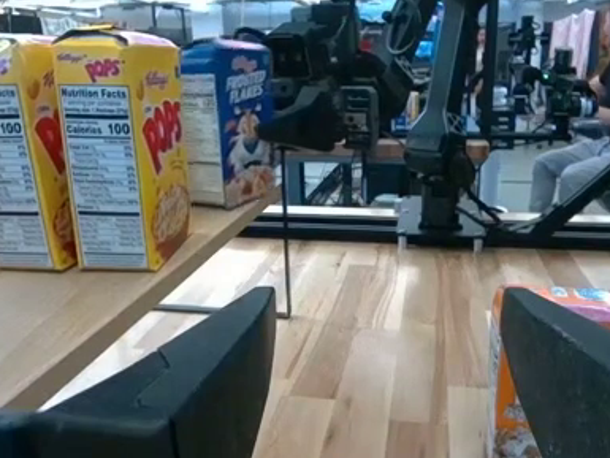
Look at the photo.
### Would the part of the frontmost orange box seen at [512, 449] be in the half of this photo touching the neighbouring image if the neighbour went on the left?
No.

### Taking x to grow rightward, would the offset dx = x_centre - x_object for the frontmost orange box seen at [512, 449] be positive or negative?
Negative.

